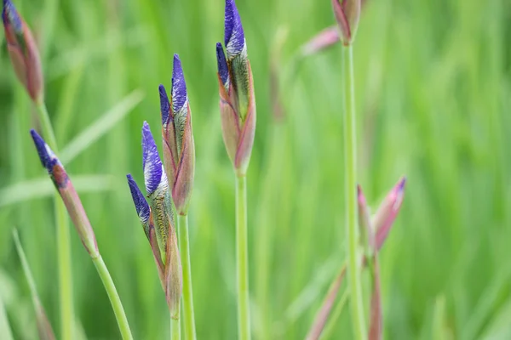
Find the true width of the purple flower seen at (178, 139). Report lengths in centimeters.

1.3

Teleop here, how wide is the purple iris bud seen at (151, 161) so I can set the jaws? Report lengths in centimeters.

0.8

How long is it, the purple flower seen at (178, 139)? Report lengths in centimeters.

7.6

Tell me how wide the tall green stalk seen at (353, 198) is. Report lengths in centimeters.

0.4

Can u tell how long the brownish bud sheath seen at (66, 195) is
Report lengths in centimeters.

6.7

